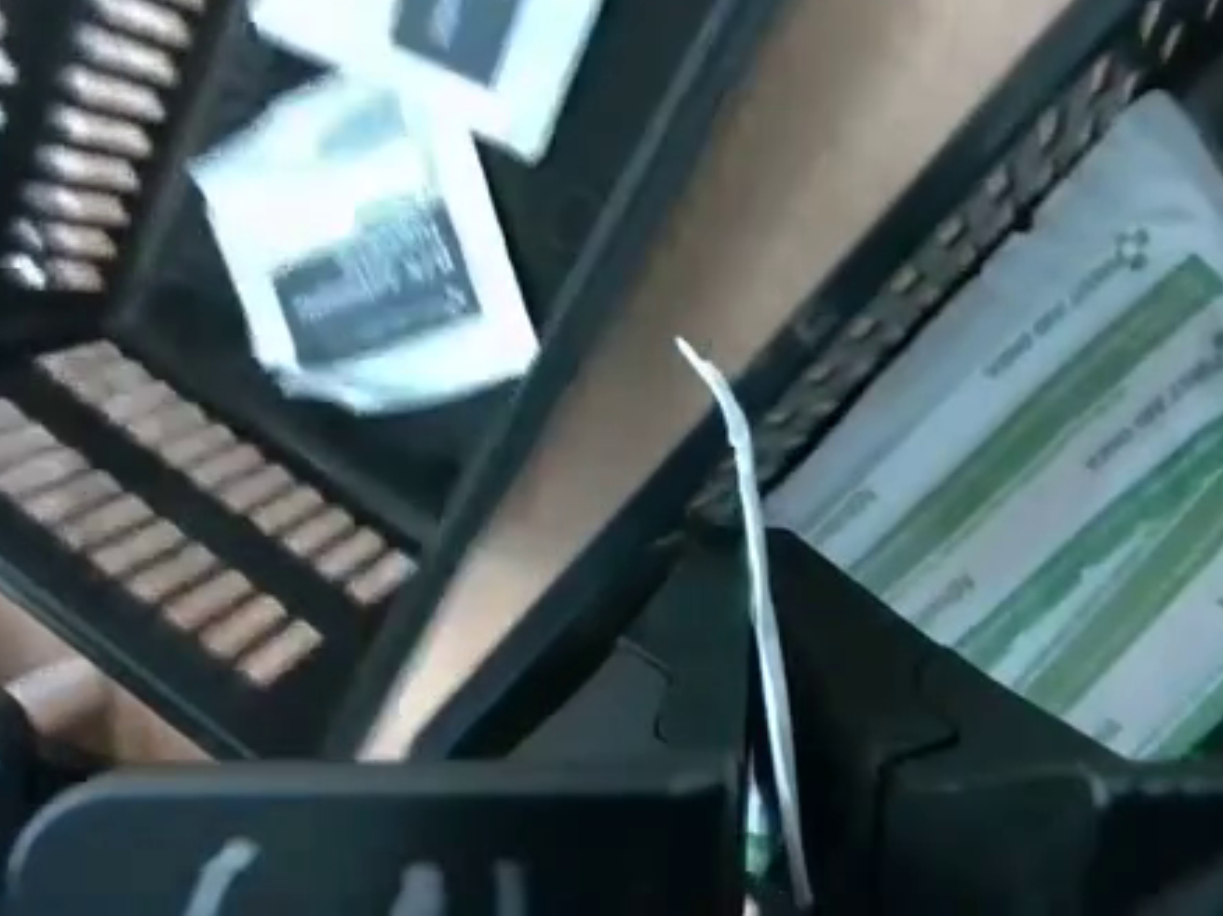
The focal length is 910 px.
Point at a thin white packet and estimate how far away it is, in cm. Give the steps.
Location: (353, 219)
Endpoints: (308, 87), (418, 406)
Span in pixels = sqrt((418 - 308)^2 + (406 - 87)^2) = 337 px
True span: about 5.8 cm
Depth = focal length * true span / span in pixels = 910 * 5.8 / 337 = 15.7 cm
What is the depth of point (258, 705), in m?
0.131
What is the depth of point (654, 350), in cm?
15.1
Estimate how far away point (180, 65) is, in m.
0.158
